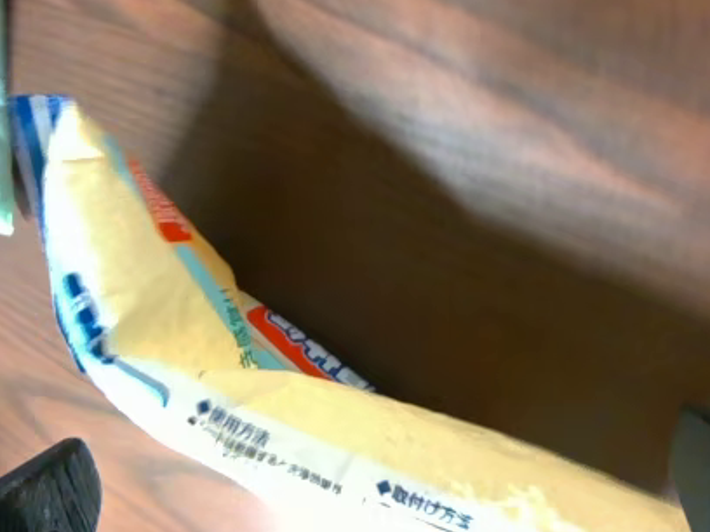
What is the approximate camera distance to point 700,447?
0.263ft

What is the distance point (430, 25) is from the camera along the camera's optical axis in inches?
5.74

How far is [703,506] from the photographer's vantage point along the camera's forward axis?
0.079 m

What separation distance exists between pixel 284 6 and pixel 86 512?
0.444 ft

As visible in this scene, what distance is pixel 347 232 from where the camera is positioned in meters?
0.184

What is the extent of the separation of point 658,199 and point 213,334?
11.9 centimetres

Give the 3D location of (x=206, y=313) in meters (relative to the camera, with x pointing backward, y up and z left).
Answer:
(-0.148, -0.012, 0.039)

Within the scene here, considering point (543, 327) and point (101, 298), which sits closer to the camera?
point (101, 298)

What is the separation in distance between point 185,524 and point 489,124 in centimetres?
26.5

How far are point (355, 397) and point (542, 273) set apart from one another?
0.219ft

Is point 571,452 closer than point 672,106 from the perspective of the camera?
No

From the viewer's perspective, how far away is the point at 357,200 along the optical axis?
177 millimetres

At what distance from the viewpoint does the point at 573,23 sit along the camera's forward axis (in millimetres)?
132

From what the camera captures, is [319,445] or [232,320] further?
[232,320]

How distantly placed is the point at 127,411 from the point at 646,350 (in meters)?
0.138

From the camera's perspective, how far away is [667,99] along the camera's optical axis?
0.131m

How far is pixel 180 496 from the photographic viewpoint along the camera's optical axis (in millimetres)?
293

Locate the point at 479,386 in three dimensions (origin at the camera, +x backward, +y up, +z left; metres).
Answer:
(-0.187, -0.040, -0.041)

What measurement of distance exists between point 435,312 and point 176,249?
82 mm

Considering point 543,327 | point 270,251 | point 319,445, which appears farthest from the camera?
point 270,251

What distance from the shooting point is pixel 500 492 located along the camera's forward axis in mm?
118

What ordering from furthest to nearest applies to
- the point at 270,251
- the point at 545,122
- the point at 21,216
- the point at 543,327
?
the point at 21,216, the point at 270,251, the point at 543,327, the point at 545,122

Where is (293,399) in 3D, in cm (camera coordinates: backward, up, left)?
(-13.0, -3.1, 1.4)
